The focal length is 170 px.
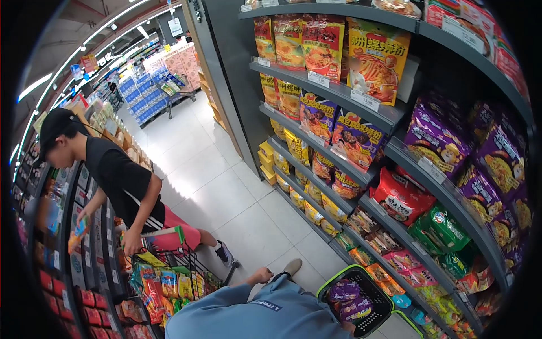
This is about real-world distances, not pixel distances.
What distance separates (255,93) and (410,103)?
3.380 ft

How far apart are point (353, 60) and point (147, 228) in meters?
1.151

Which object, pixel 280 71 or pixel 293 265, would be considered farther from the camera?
pixel 293 265

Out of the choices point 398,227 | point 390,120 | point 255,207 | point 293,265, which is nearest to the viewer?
point 390,120

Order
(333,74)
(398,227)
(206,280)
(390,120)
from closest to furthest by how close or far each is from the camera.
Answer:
(390,120)
(333,74)
(398,227)
(206,280)

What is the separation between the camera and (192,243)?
0.950 m

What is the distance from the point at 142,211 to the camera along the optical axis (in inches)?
21.87

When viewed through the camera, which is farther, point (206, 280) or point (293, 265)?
point (293, 265)

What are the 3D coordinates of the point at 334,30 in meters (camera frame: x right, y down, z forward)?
(0.185, -0.431, 0.395)

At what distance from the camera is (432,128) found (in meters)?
0.293

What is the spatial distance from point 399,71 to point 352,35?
0.592ft

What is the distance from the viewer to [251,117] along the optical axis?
51.59 inches

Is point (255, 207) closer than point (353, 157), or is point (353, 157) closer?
point (353, 157)

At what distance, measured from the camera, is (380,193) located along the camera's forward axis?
622 millimetres

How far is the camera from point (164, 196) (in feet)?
6.574

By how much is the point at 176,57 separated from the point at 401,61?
4.601 meters

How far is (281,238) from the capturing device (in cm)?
154.9

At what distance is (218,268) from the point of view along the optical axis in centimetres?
141.0

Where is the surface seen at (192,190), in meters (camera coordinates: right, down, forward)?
(-1.075, 0.308, 2.048)

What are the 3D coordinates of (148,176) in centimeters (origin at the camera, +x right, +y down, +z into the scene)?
(-52.1, 3.8, 56.6)

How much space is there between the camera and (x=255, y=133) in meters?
1.442

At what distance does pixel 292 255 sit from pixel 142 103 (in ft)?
15.190

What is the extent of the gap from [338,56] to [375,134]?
30.1cm
